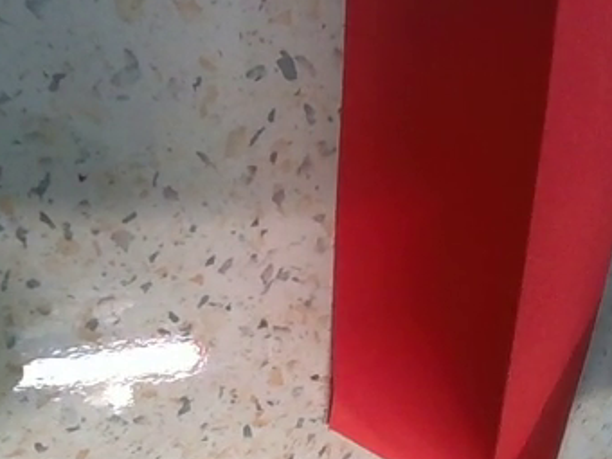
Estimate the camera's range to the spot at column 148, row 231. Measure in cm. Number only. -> 10.8
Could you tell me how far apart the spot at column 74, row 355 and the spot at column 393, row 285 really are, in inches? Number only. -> 2.2
